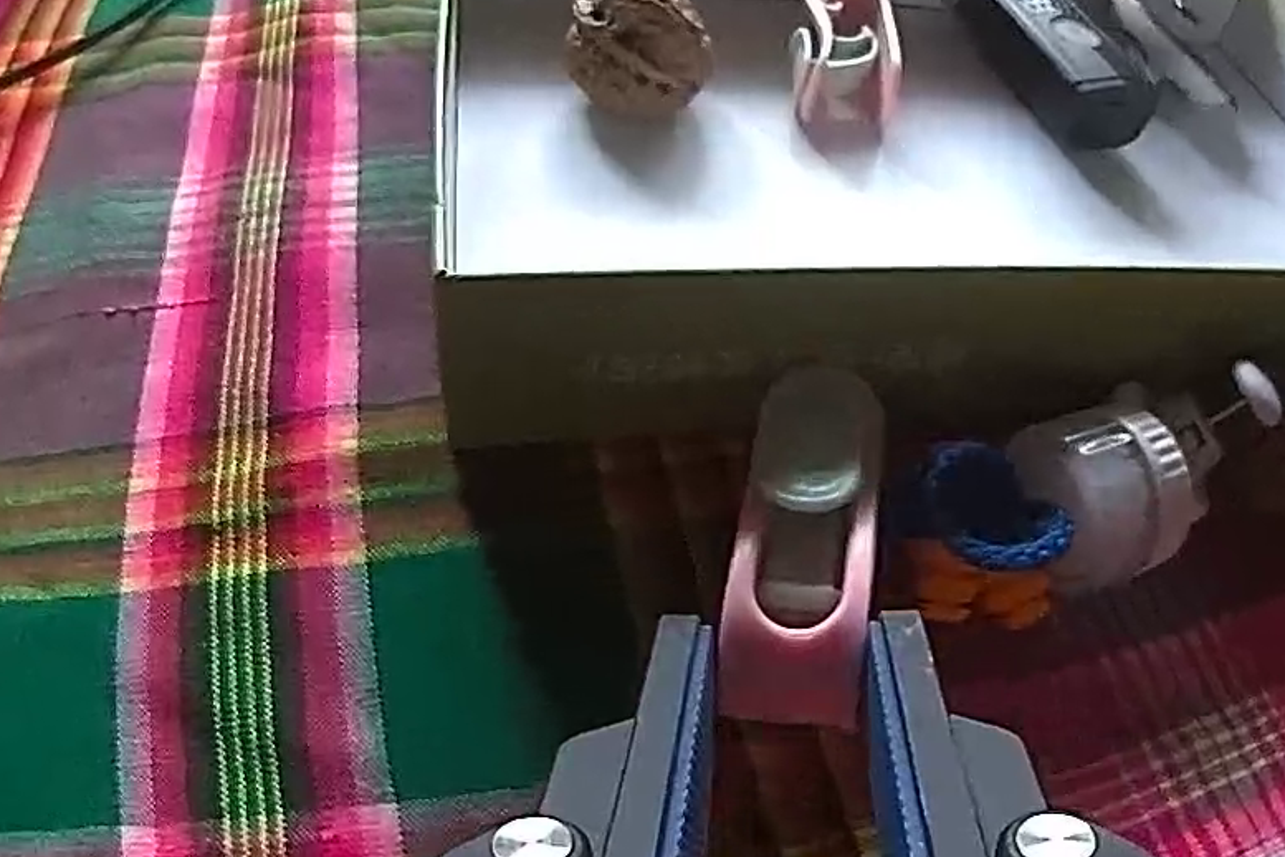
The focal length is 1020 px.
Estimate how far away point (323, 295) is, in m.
0.167
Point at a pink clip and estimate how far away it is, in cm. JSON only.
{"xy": [799, 556], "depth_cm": 12.8}
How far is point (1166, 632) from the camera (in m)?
0.155
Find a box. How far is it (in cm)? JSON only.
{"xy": [624, 280], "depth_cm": 13.1}
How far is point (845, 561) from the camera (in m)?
0.124
